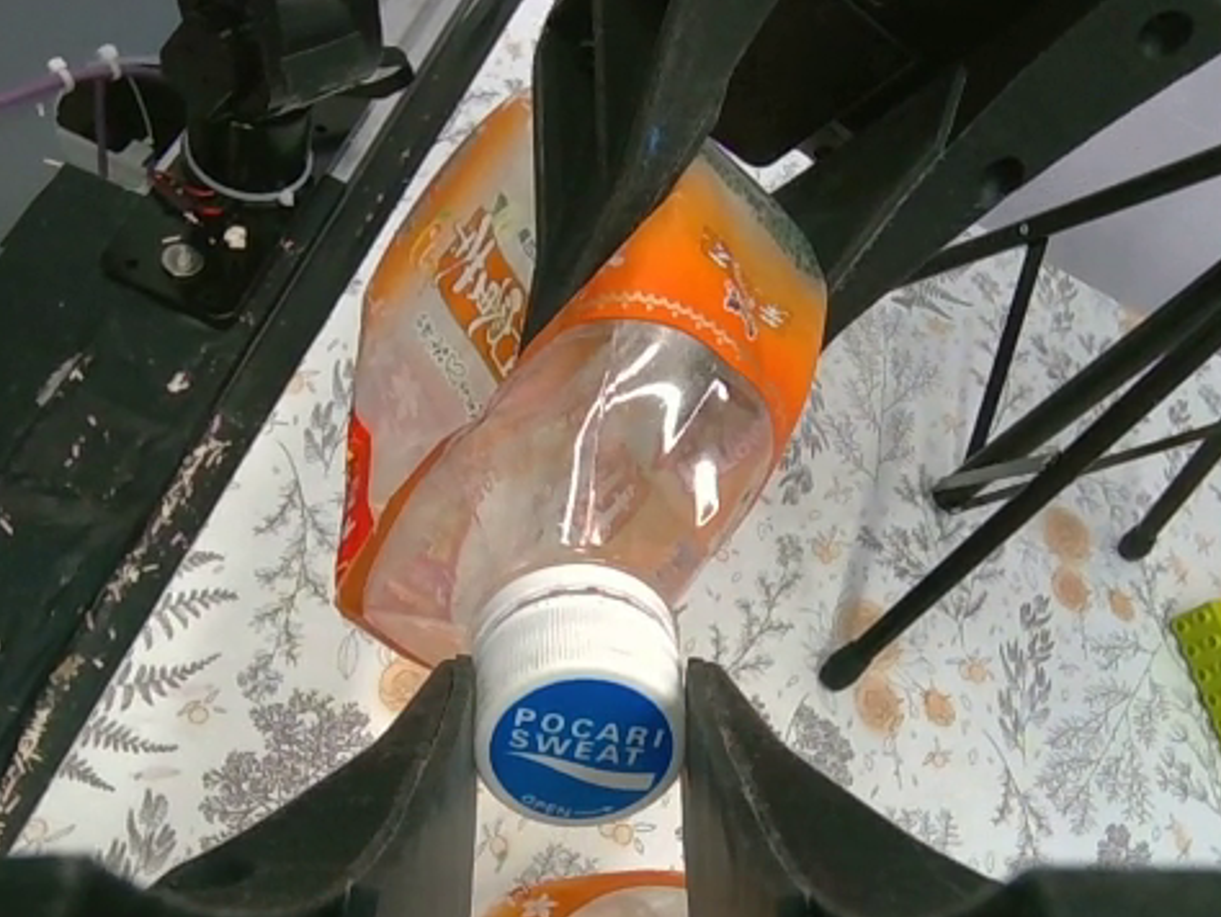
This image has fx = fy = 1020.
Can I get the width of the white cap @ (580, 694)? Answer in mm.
27 mm
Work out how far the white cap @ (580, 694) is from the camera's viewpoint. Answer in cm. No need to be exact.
13 cm
